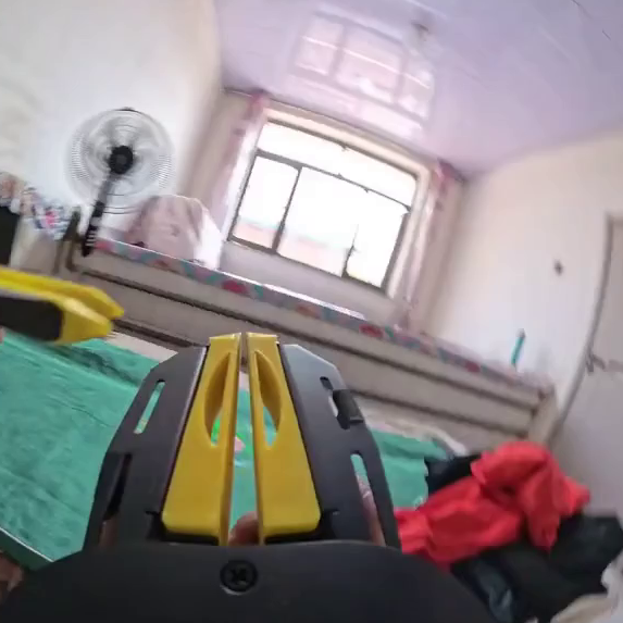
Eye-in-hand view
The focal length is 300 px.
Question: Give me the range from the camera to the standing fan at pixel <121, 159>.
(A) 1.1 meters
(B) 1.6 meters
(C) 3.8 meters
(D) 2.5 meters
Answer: (B)

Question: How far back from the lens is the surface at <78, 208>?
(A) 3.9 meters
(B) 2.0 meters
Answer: (B)

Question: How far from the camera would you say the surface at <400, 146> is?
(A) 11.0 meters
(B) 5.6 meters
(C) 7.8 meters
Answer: (B)

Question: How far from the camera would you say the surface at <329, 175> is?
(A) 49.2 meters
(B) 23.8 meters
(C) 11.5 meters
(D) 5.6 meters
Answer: (D)

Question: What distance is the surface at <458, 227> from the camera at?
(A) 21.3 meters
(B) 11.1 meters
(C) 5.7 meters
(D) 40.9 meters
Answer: (C)

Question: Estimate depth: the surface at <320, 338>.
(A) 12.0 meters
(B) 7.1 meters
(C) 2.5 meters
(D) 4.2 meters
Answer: (C)

